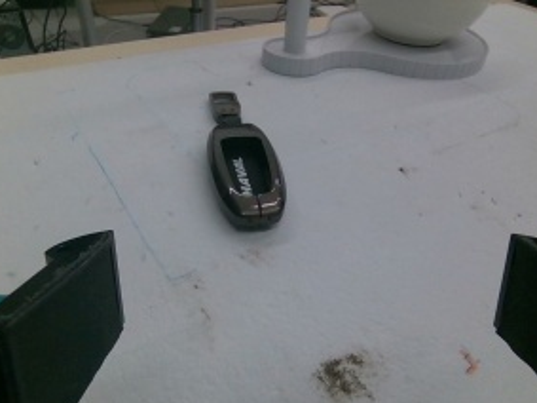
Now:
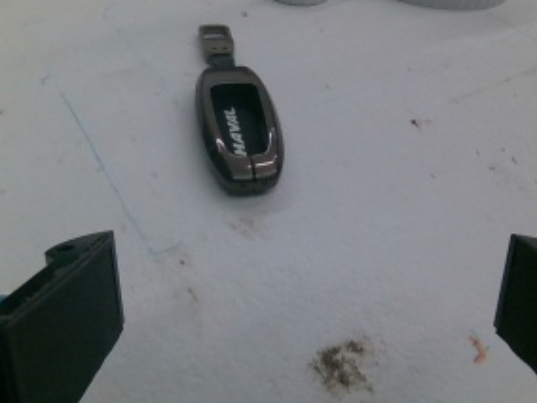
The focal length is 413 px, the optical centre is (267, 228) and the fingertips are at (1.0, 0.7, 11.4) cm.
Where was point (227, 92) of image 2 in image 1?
[235, 144]
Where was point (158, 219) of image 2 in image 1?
[174, 250]
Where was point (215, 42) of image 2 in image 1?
[223, 105]
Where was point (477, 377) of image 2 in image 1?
[469, 386]
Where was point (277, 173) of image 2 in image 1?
[281, 210]
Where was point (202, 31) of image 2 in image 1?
[212, 97]
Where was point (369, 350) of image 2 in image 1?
[367, 362]
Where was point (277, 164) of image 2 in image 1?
[281, 203]
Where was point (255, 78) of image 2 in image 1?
[259, 133]
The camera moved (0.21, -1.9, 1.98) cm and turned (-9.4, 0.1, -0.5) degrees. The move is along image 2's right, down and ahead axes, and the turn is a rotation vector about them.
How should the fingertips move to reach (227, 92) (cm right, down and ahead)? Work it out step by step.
In image 1: (235, 144)
Lens distortion: small
With the camera's turn undone = (235, 144) rotated by (9.4, -0.1, 0.5) degrees = (234, 70)
Disparity in y = 70 − 92 = -22 px
Pixels from centre = 70 − 228 = -158 px
Depth = (focal length × move down − pixels from centre × move ahead) ÷ disparity = (413 × (-1.9) − (-158) × 1.98) ÷ (-22) = (-784.7 − (-312.84)) ÷ (-22) = -471.86 ÷ (-22) = 21.4 cm
Right of the camera = (x − centre x) × depth ÷ focal length = (227 − 267) × 21.4 ÷ 413 = -2.1 cm
Down from the camera = (y − centre y) × depth ÷ focal length = (92 − 228) × 21.4 ÷ 413 = -7.0 cm
Offset = (right, down, depth) − fingertips = (-2.1, -7.0, 21.4) − (1.0, 0.7, 11.4) = (-3.1, -7.7, 10.0) cm
Between the fingers? no
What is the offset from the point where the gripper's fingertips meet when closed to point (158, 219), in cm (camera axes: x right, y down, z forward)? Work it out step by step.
In image 1: (174, 250)
Lens distortion: small
With the camera's turn undone = (174, 250) rotated by (9.4, -0.1, 0.5) degrees = (173, 181)
Disparity in y = 181 − 219 = -38 px
Pixels from centre = 181 − 228 = -47 px
Depth = (focal length × move down − pixels from centre × move ahead) ÷ disparity = (413 × (-1.9) − (-47) × 1.98) ÷ (-38) = (-784.7 − (-93.06)) ÷ (-38) = -691.64 ÷ (-38) = 18.2 cm
Right of the camera = (x − centre x) × depth ÷ focal length = (158 − 267) × 18.2 ÷ 413 = -4.8 cm
Down from the camera = (y − centre y) × depth ÷ focal length = (219 − 228) × 18.2 ÷ 413 = -0.4 cm
Offset = (right, down, depth) − fingertips = (-4.8, -0.4, 18.2) − (1.0, 0.7, 11.4) = (-5.8, -1.1, 6.8) cm
Between the fingers? no
